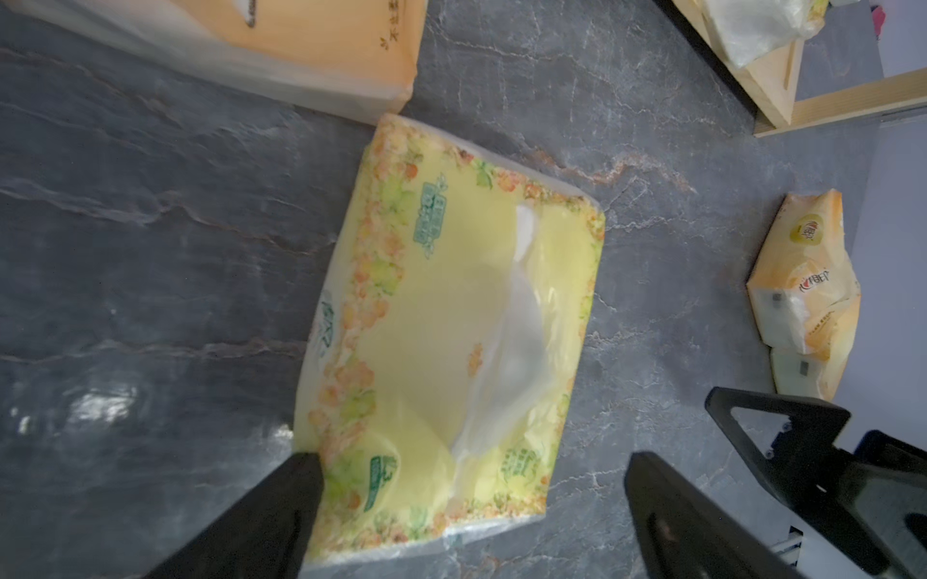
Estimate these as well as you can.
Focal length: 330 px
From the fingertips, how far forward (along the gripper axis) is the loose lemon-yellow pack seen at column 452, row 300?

2.4cm.

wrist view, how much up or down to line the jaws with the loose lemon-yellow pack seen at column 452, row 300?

Up 3.9cm.

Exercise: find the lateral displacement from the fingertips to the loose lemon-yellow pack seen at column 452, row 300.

Left 0.4cm.

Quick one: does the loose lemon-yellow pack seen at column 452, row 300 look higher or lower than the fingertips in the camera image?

Higher.

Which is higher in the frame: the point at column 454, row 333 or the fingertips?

The point at column 454, row 333.

